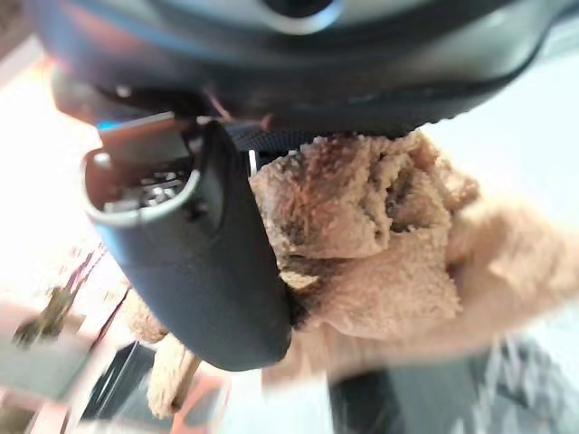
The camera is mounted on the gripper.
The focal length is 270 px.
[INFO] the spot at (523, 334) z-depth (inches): 3.4
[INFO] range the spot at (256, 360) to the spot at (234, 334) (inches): 0.6
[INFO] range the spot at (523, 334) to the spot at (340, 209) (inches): 2.9
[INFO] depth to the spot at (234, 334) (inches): 2.9
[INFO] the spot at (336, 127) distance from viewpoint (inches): 2.4
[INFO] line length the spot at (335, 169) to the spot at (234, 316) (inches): 1.9
